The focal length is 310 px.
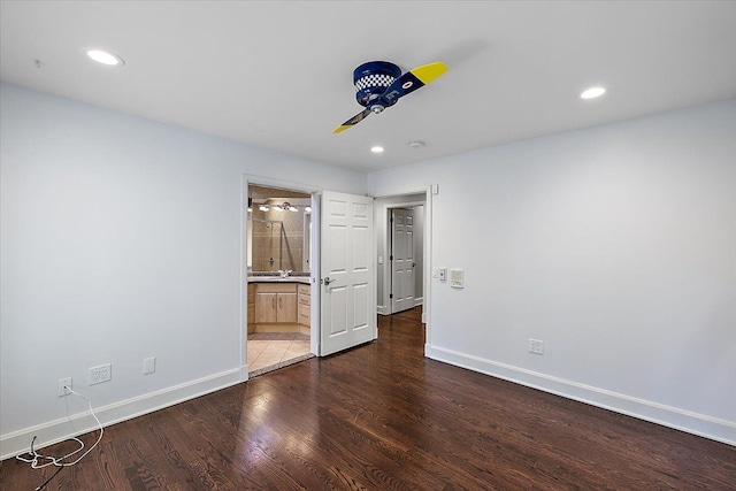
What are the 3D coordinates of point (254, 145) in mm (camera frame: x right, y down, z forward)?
(-1187, -1048, 3268)

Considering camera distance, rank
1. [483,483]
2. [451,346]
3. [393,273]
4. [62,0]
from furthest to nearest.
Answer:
[393,273] > [451,346] > [483,483] > [62,0]

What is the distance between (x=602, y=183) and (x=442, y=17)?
2.21 meters

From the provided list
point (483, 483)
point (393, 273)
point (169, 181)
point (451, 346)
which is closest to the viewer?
point (483, 483)

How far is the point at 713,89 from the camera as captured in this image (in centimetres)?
209

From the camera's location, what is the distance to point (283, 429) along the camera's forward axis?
2.36 m

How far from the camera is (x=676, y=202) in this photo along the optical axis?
7.95 feet

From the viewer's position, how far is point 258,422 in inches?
96.3

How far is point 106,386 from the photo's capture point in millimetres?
2416

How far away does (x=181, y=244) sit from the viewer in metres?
2.79

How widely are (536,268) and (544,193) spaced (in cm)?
74

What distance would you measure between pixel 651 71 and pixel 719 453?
8.36 feet

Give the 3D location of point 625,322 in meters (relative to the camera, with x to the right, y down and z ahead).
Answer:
(2.17, 0.65, 2.63)

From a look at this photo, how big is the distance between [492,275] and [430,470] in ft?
6.77

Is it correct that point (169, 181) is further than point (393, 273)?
No

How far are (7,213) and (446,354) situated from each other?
13.2 ft

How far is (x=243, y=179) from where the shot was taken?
10.5 ft

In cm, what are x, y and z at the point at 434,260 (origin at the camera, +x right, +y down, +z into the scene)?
(82, 19, 388)

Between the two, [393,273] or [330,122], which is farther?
[393,273]

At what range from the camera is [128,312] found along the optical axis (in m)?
2.51

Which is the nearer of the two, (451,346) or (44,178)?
(44,178)

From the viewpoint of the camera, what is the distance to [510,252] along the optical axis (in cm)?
329

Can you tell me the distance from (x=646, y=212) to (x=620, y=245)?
0.32 meters
